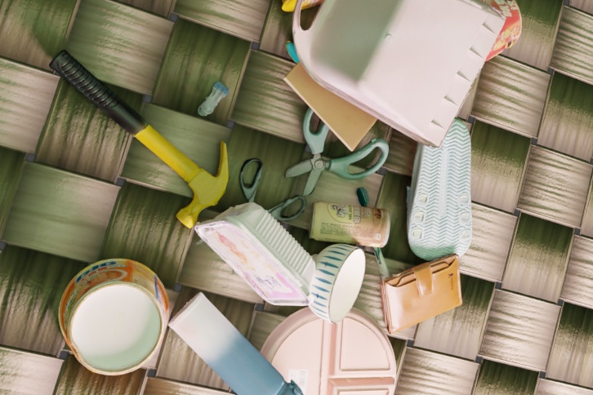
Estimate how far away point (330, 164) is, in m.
1.131
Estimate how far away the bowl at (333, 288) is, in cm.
110.9
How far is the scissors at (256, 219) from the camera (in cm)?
111.8
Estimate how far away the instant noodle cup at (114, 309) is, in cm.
100.6
